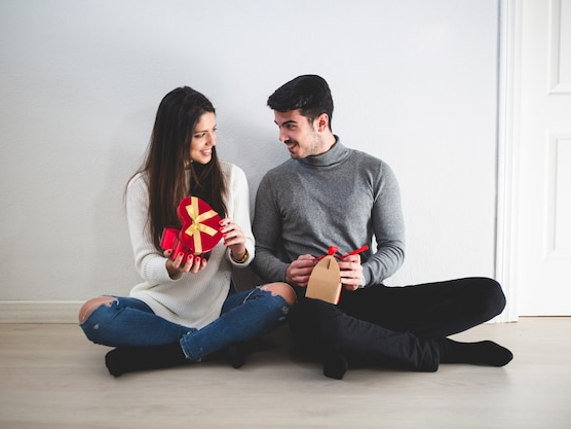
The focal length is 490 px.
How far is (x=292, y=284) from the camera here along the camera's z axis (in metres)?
1.58

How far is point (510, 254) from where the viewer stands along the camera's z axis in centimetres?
186

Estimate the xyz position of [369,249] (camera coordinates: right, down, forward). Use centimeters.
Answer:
(29, 12, 173)

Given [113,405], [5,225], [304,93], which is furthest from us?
[5,225]

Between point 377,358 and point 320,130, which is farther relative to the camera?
point 320,130

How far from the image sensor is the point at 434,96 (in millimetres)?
1811

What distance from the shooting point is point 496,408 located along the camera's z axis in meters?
1.18

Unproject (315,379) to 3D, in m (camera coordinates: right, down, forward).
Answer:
(0.08, 0.45, 1.37)

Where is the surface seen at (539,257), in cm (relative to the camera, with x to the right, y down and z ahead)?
(97, 17, 191)

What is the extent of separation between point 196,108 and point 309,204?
487mm

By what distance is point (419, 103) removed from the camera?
5.95ft

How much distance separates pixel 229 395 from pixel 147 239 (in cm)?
57

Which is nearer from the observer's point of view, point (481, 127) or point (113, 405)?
point (113, 405)

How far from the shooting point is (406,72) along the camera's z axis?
1.80m

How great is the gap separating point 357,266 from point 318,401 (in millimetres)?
422

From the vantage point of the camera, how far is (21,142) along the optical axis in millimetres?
1845

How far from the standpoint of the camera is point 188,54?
70.8 inches

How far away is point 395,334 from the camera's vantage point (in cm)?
138

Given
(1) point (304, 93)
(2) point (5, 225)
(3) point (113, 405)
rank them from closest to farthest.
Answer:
(3) point (113, 405), (1) point (304, 93), (2) point (5, 225)

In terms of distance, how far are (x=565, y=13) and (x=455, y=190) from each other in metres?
0.75

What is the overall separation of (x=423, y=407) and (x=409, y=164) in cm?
93

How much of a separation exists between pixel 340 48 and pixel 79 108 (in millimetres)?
990
